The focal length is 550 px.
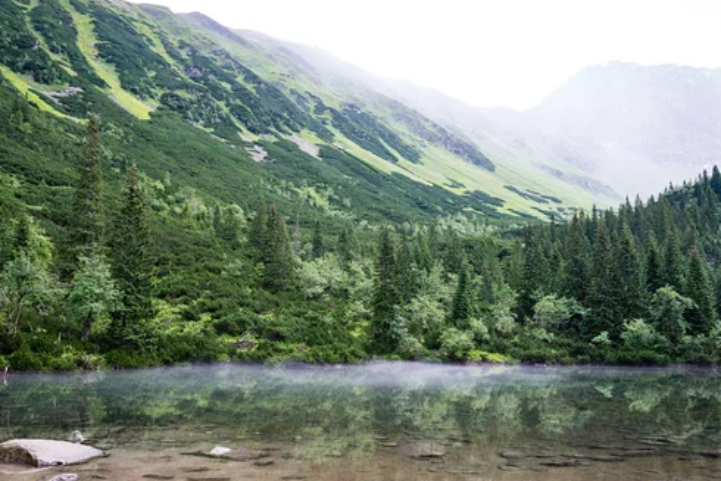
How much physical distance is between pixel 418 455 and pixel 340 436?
4.25 metres

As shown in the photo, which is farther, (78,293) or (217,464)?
(78,293)

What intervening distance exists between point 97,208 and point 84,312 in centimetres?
1666

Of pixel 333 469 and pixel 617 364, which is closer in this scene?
pixel 333 469

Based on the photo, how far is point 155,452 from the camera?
681 inches

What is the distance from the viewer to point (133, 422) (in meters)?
22.9

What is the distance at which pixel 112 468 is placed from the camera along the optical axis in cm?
1492

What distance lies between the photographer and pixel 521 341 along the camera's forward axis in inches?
2944

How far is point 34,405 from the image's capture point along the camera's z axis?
26.3m

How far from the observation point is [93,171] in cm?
6072

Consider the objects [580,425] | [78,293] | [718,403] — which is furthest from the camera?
[78,293]

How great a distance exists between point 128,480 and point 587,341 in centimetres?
7424

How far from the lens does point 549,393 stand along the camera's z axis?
3838cm

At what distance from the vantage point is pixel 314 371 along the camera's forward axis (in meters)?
54.5

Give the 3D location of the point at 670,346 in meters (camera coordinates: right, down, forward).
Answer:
(38.66, 13.31, 70.44)

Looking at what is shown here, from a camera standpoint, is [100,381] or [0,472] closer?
[0,472]

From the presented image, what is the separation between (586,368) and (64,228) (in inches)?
2612

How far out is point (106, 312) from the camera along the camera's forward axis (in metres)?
52.1

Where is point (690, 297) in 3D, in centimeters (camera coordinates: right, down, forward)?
(4606, 809, 7900)

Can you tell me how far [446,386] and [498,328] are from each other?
126 ft

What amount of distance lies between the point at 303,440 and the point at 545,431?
387 inches

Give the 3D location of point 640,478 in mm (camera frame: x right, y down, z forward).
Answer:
(7468, 6374, 14893)

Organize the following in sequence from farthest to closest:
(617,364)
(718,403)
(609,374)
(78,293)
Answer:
(617,364) > (609,374) > (78,293) > (718,403)
